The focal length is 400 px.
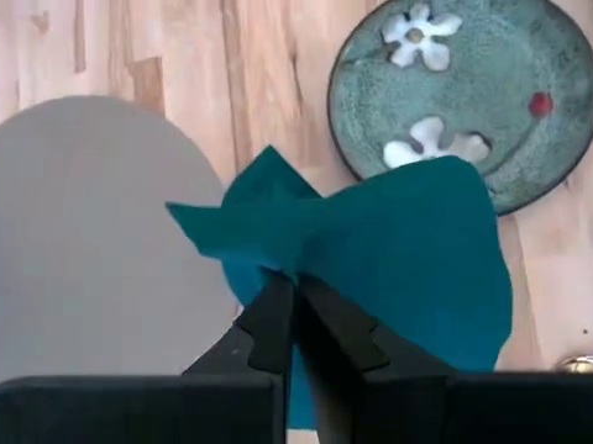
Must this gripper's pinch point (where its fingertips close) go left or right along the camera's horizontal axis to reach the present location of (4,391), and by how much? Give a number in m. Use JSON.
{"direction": "left", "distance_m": 0.024}

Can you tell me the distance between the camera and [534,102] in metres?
0.353

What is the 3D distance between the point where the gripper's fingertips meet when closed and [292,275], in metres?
0.010

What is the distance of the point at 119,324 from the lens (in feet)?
1.274

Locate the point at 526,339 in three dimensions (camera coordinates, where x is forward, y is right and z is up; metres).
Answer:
(0.346, 0.189, -0.097)

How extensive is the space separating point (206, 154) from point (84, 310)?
206mm

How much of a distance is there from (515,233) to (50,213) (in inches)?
17.98

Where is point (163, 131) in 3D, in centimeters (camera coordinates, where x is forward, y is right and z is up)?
(40.4, -13.8, 9.4)

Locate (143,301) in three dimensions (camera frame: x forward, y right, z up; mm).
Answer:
(388, -154, -80)

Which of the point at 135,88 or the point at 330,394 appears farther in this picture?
the point at 135,88

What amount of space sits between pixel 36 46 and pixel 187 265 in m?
0.318

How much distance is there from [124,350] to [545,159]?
41.7cm

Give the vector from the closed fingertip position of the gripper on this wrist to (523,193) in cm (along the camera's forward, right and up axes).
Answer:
(22.8, 18.1, 4.2)

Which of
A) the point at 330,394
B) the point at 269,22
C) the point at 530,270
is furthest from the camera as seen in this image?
the point at 269,22

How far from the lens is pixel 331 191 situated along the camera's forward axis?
37.9 cm

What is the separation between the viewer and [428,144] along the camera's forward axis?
361 mm

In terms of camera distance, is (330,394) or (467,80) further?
(467,80)

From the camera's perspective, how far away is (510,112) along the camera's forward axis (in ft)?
1.167

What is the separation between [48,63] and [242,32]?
0.230 meters

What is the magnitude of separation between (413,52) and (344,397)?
368 millimetres

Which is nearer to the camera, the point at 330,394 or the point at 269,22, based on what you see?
the point at 330,394

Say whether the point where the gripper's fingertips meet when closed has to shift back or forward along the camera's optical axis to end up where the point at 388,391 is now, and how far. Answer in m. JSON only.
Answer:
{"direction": "back", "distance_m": 0.058}

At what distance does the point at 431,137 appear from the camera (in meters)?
0.362

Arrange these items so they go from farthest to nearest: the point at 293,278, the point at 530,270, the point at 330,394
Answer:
the point at 530,270
the point at 293,278
the point at 330,394

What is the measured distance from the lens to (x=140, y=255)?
1.290 ft

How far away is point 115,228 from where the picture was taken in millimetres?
399

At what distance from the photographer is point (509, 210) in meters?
0.335
